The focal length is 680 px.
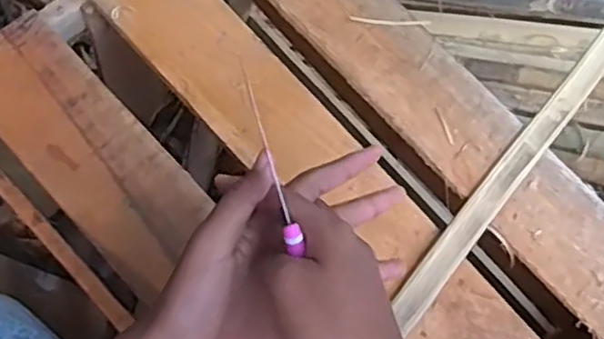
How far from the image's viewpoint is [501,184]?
55.9cm

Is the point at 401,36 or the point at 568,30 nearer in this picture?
the point at 401,36

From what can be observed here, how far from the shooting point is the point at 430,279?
1.713ft

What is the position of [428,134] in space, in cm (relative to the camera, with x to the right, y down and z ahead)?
(10.3, -3.0, 56.1)

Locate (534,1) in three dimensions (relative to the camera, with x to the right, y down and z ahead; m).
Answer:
(0.293, -0.214, 0.863)

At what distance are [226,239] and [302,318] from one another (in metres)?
0.068

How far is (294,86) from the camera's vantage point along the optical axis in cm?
54.9

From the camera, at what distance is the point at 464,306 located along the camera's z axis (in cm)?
53.5

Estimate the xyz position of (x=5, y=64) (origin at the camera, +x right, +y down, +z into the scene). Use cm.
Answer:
(-22.9, -8.1, 50.6)

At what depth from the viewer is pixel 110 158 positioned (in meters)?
0.505

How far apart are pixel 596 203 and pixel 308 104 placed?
25.2 cm

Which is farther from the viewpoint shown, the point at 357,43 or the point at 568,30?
the point at 568,30

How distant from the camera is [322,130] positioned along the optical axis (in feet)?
1.743

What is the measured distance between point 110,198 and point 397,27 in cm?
28.0

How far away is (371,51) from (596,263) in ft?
0.814

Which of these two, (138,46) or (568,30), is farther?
(568,30)

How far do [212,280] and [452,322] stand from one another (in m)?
0.249

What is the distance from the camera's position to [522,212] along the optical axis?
1.841ft

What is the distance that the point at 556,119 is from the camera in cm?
58.0

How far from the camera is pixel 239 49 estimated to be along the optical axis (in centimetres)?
55.2

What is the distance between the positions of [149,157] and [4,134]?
10.9cm
